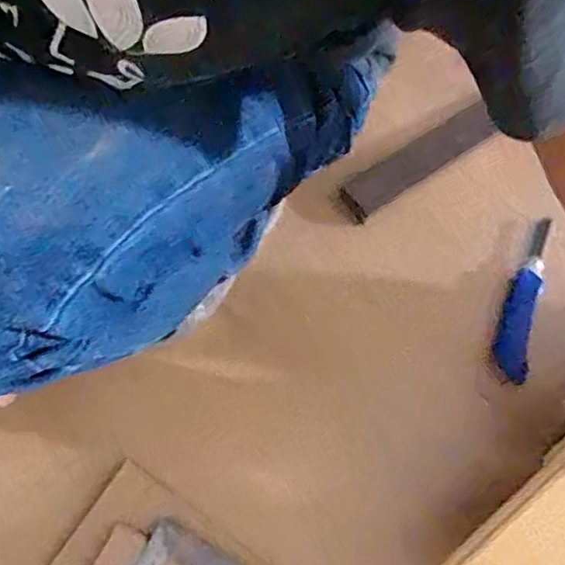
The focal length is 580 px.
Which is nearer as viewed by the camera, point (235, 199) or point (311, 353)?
point (235, 199)

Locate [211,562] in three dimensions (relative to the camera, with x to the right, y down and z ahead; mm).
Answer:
(-72, 282, 577)

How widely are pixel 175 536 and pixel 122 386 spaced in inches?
6.73

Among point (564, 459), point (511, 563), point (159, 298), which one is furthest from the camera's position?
point (511, 563)

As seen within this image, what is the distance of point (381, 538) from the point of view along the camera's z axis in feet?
1.960

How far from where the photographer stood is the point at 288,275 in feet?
2.300

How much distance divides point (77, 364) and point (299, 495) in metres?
0.375

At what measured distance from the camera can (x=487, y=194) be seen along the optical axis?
0.690 meters

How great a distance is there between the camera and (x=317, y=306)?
69.3cm

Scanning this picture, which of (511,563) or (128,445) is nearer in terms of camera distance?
(511,563)

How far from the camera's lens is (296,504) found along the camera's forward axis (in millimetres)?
614

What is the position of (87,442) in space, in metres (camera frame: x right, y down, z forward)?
(-0.215, 0.177, 0.636)

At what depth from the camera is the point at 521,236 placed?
67.8cm

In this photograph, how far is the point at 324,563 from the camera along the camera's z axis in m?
0.581

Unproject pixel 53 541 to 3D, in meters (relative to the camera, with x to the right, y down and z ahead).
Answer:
(-0.239, 0.271, 0.603)

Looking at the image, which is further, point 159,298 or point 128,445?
point 128,445

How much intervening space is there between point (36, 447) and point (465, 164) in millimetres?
597

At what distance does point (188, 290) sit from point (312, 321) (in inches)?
12.69

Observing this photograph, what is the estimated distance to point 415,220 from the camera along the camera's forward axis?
69.3 cm

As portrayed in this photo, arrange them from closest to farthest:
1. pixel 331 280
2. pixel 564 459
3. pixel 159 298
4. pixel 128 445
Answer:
pixel 159 298 → pixel 564 459 → pixel 128 445 → pixel 331 280

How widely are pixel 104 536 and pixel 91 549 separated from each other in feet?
0.054

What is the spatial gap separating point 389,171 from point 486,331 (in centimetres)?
21.8

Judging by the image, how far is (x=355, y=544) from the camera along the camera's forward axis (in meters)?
0.593
